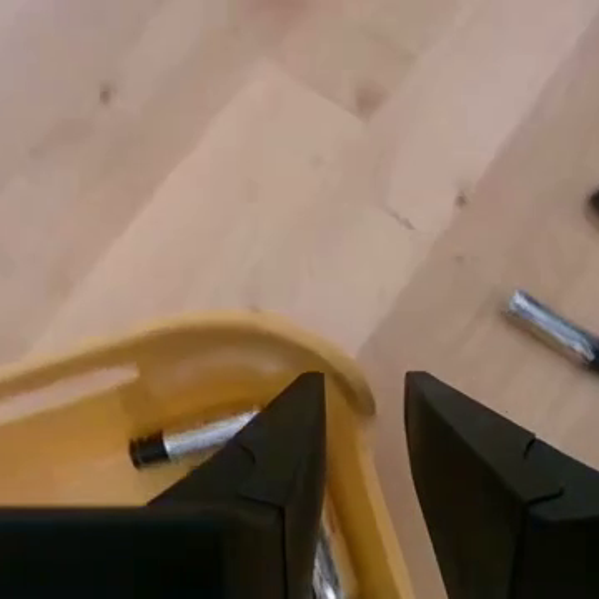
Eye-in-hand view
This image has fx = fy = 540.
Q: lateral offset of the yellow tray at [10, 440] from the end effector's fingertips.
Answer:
left by 106 mm
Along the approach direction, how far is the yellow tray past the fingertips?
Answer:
44 mm
